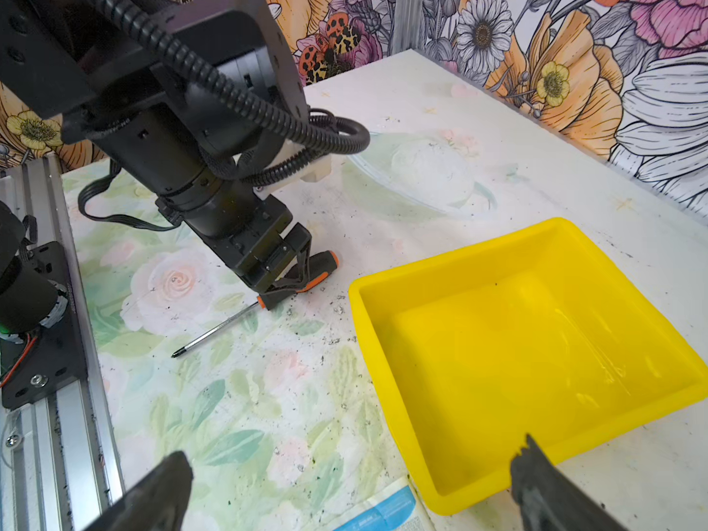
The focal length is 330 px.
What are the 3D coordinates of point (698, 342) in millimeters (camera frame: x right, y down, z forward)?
(359, 75, 339)

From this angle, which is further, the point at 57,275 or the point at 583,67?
the point at 583,67

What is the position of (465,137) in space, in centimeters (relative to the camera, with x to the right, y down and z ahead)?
(18.4, -19.7, 55.0)

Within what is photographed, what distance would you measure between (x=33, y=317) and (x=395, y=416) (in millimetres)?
376

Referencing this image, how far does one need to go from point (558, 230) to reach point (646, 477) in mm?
215

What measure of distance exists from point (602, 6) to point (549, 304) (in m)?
0.412

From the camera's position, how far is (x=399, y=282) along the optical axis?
30.9cm

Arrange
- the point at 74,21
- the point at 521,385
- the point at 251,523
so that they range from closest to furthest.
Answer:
the point at 74,21
the point at 251,523
the point at 521,385

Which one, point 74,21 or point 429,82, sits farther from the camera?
point 429,82

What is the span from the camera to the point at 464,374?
0.318 metres

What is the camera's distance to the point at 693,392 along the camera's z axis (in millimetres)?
237

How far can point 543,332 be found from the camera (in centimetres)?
34.1

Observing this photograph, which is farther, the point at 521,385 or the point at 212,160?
the point at 521,385

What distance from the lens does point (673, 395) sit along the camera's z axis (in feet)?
0.777

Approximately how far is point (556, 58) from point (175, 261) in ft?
2.121

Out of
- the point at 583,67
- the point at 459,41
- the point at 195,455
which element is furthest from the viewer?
the point at 459,41

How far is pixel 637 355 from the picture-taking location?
0.285 m

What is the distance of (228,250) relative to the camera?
0.865 ft

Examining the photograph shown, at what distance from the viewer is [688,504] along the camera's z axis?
0.849 ft

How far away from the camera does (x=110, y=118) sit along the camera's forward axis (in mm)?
178

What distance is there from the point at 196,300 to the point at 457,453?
313 millimetres

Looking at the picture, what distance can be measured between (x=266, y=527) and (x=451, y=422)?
0.176 m

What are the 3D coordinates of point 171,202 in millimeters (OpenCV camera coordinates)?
(-124, -39, 222)
